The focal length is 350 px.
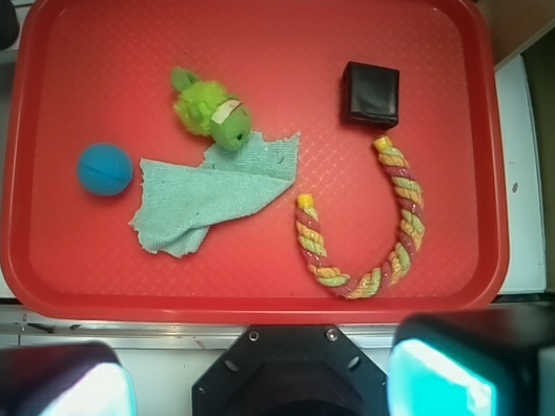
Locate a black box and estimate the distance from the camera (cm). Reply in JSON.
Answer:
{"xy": [371, 94], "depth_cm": 27.0}

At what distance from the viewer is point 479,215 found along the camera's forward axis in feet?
0.933

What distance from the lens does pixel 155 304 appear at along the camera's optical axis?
0.254 meters

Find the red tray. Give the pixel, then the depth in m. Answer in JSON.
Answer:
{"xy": [262, 12], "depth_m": 0.299}

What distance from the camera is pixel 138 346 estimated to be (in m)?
0.256

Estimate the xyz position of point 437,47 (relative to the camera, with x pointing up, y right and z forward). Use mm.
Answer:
(140, 140, 303)

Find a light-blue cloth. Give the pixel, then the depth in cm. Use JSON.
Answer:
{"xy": [217, 191], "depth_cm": 26.4}

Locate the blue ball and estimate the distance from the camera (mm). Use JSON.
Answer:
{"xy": [106, 169], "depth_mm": 247}

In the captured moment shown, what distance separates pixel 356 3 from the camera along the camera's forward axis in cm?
30.4

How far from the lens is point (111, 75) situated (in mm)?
285

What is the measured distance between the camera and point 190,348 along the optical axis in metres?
0.258

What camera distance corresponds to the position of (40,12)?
0.280 meters

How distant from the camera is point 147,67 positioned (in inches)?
11.31

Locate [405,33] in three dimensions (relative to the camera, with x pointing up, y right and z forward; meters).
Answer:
(0.152, 0.111, 0.302)

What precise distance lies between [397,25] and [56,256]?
1.135 ft

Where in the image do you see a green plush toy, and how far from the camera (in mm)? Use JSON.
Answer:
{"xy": [210, 110], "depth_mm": 250}

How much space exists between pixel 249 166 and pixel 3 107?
0.756ft

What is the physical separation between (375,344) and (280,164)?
159 millimetres

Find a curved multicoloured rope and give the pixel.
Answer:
(410, 221)

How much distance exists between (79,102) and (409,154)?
10.90 inches
